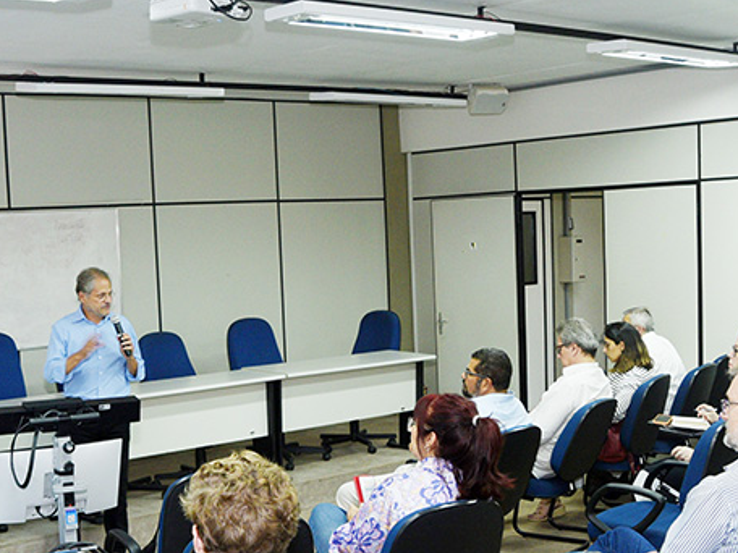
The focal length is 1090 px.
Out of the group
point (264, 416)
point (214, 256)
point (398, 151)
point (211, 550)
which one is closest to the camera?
point (211, 550)

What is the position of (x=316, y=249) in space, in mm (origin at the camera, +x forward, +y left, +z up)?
(9832, 479, 233)

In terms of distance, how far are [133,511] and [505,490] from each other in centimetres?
353

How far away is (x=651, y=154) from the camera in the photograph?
9.08 meters

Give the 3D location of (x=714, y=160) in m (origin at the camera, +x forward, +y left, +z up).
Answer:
(8.70, -2.59, 0.85)

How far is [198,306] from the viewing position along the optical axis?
8.91 meters

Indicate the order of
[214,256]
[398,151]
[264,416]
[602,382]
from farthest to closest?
1. [398,151]
2. [214,256]
3. [264,416]
4. [602,382]

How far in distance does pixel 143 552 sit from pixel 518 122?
673cm

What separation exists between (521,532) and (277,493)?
13.1 feet

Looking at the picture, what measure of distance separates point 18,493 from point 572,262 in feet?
21.0

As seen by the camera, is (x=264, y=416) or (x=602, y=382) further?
(x=264, y=416)

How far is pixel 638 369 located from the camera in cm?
635

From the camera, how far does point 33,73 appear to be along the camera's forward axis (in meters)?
7.47

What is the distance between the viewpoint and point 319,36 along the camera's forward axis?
6548mm

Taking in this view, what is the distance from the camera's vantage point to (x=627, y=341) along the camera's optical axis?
627cm

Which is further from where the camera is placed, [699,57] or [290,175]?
[290,175]

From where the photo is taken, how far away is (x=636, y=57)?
7.45m

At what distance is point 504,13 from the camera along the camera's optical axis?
647 cm

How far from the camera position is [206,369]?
891 cm

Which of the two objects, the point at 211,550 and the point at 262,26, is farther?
the point at 262,26

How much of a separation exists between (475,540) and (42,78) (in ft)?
17.2

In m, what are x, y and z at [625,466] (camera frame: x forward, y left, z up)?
(6.06, -1.38, -1.04)

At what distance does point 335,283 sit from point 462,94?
1973mm
